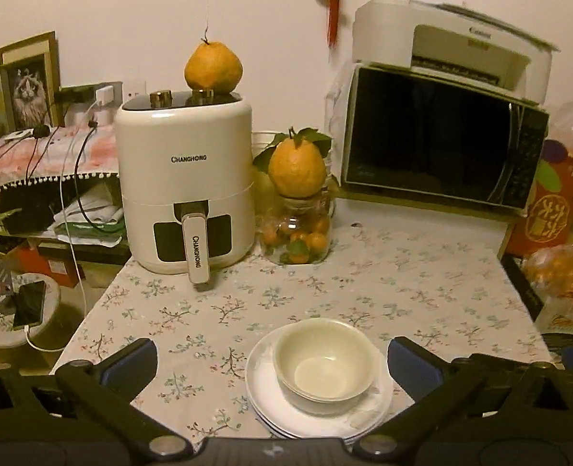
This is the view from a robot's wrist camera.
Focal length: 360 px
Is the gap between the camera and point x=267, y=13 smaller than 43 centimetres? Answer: No
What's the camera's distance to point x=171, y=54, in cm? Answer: 91.0 centimetres, roughly.
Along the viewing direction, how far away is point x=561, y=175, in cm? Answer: I'd say 75.4 centimetres.
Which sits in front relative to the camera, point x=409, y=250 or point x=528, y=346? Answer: It looks like point x=528, y=346 is nearer.
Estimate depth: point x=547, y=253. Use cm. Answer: Maybe 82.5 centimetres.
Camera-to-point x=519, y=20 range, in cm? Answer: That's 73.2 centimetres.
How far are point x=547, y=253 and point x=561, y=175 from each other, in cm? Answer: About 22.8 centimetres, straight-line.
